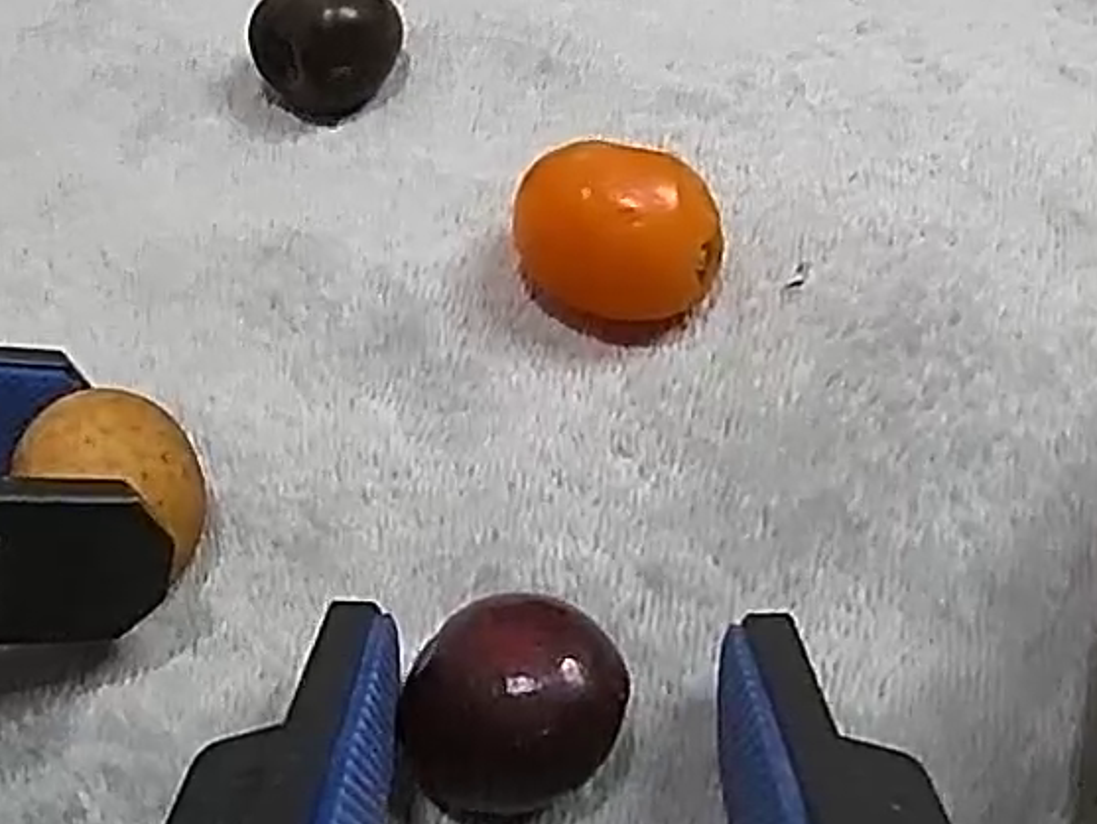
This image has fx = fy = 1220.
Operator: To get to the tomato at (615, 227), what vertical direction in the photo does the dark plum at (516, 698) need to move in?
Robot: Up
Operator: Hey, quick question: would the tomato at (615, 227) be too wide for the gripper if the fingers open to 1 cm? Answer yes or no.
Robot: Yes
